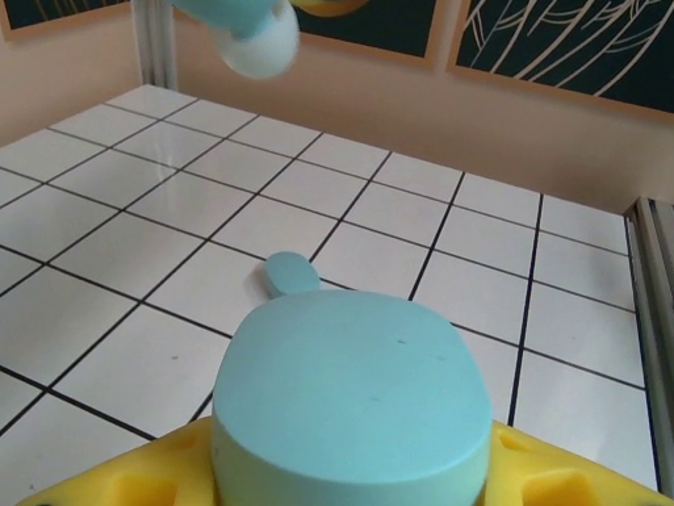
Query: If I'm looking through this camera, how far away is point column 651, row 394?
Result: Its depth is about 0.404 m.
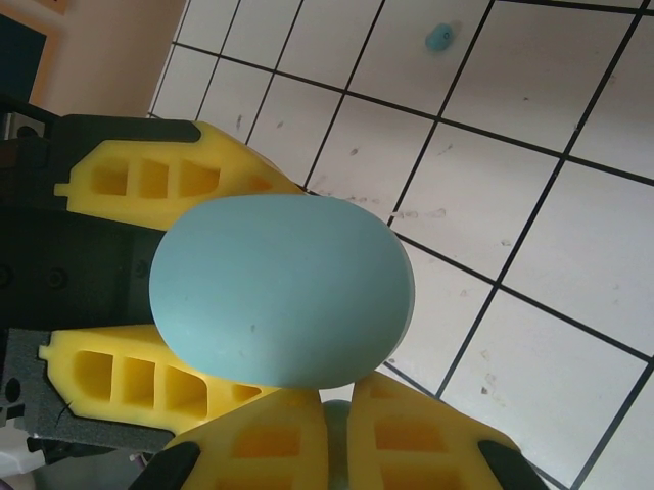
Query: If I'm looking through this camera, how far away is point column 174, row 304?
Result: Its depth is about 0.087 m.
